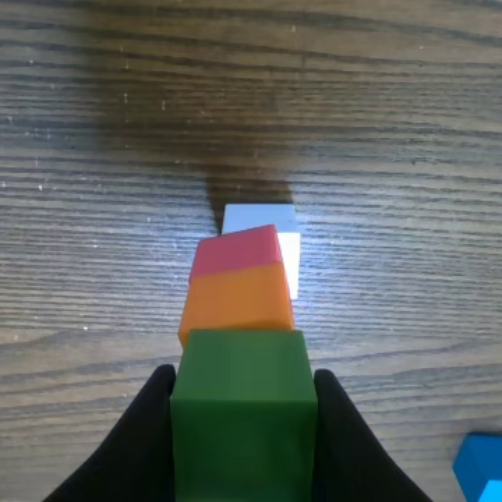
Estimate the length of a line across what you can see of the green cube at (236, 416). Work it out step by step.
Physical size ≈ 2.6 cm
Opposite edges: (172, 416), (317, 416)
Size in pixels = 317 - 172 = 145 px
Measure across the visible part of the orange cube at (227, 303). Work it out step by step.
Physical size ≈ 2.5 cm
Opposite edges: (185, 310), (287, 295)
Size in pixels = sqrt((287 - 185)^2 + (310 - 295)^2) = 103 px
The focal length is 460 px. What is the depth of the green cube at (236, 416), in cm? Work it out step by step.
Distance = focal length * physical size / size in pixels = 460 * 2.6 / 145 = 8.2 cm
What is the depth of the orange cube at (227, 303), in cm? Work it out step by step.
Distance = focal length * physical size / size in pixels = 460 * 2.5 / 103 = 11.2 cm
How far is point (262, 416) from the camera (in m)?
0.081
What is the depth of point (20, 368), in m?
0.210
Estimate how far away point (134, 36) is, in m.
0.147
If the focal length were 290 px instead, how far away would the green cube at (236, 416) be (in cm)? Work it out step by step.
Distance = focal length * physical size / size in pixels = 290 * 2.6 / 145 = 5.2 cm
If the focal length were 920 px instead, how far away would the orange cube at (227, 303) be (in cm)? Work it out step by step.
Distance = focal length * physical size / size in pixels = 920 * 2.5 / 103 = 22.3 cm
